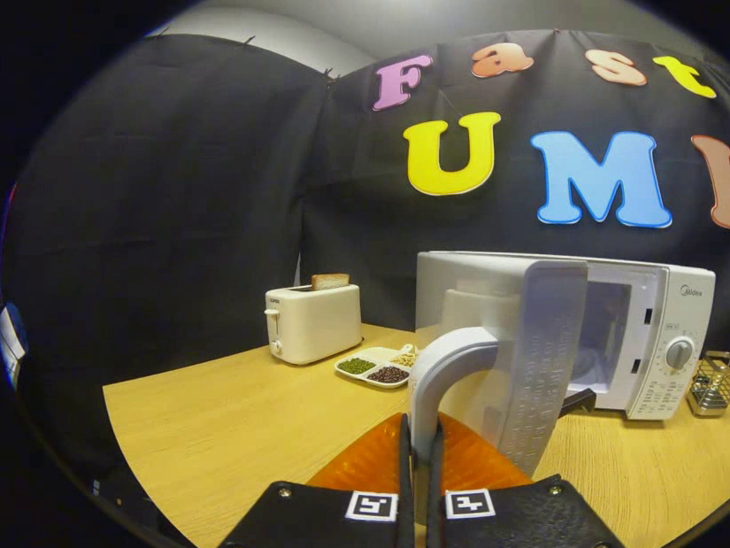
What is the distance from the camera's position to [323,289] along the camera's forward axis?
0.621 metres

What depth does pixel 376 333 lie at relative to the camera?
80.2 cm

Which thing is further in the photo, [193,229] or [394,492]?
[193,229]

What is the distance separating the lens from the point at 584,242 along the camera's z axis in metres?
0.508

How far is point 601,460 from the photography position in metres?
0.171

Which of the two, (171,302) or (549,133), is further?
(171,302)

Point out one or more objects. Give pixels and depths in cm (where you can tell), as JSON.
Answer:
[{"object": "small wire basket", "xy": [713, 383]}, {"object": "white toaster", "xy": [311, 323], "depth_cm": 57.1}, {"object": "wooden counter", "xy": [234, 424], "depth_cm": 33.7}, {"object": "white divided tray", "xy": [376, 361], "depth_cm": 54.8}, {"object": "round dial", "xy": [678, 353]}]

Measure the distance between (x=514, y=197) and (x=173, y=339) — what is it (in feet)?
3.434

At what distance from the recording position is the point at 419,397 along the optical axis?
106 mm

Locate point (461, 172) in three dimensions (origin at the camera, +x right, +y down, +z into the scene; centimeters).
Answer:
(24.4, -32.0, 70.5)

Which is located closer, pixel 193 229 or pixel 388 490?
pixel 388 490

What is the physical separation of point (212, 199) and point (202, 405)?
70.0 cm

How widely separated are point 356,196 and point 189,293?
62.7 cm

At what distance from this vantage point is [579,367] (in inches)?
13.39

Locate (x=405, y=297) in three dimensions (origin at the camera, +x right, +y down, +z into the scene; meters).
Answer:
(0.117, 0.079, 0.827)

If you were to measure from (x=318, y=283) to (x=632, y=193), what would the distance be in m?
0.745

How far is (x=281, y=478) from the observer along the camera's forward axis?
22.9 cm

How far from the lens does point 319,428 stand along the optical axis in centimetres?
33.5
